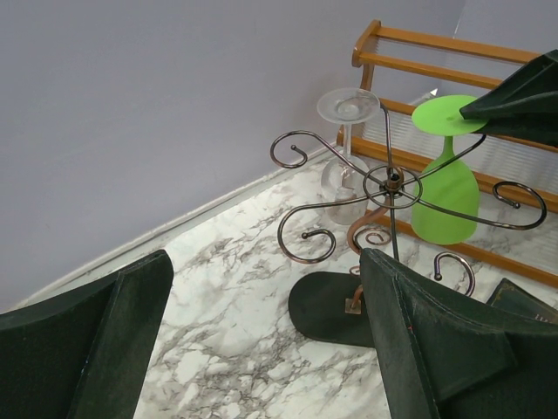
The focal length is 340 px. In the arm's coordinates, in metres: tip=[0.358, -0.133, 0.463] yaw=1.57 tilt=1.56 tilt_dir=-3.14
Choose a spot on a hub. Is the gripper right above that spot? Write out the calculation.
Hub: at (392, 182)
Spot straight below the gripper: below the picture
Error right in the picture ≈ 0.107 m
Error up in the picture ≈ 0.149 m
Picture right, in the arm's axes = (cos(yaw), sin(yaw)) = (cos(1.57), sin(1.57)) = (0.001, 1.000)
Picture up, in the arm's axes = (-sin(yaw), cos(yaw)) = (-1.000, 0.001)
Move = error right × picture right + error up × picture up = 0.107 × (0.001, 1.000) + 0.149 × (-1.000, 0.001) = (-0.149, 0.107) m
Target = tip + move = (0.358, -0.133) + (-0.149, 0.107) = (0.209, -0.026) m
Length of the move = √((-0.149)² + 0.107²) = 0.183 m
Lined up (within 0.02 m)? 0.183 ≥ 0.02, so no
